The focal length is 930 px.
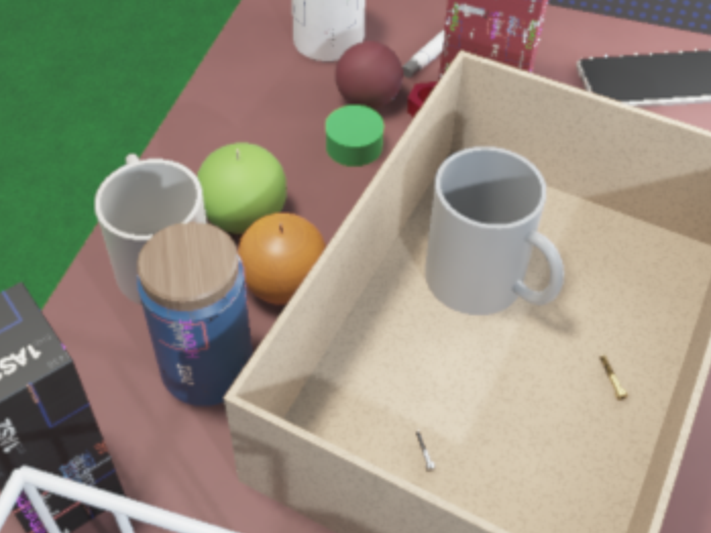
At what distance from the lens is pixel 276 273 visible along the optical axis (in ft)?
2.395

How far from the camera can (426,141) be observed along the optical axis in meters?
0.790

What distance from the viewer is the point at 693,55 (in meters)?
0.969

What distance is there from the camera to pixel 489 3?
83.0 cm

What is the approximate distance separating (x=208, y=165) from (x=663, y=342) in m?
0.396

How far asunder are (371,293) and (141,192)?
0.211 m

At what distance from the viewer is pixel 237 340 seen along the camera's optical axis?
67.2 cm

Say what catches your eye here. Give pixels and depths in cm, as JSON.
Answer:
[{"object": "phone", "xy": [661, 78], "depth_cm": 94.7}, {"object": "cylinder", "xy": [353, 137], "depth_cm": 86.0}]

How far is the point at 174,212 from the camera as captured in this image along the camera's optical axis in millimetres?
799

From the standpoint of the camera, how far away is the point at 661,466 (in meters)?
0.617

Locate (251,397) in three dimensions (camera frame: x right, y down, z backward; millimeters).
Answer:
(-69, 87, -625)

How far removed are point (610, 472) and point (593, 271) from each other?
0.182 meters

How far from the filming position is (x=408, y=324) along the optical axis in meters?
0.767

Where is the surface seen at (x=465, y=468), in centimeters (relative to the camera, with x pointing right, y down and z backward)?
(7.9, 14.6, -69.4)
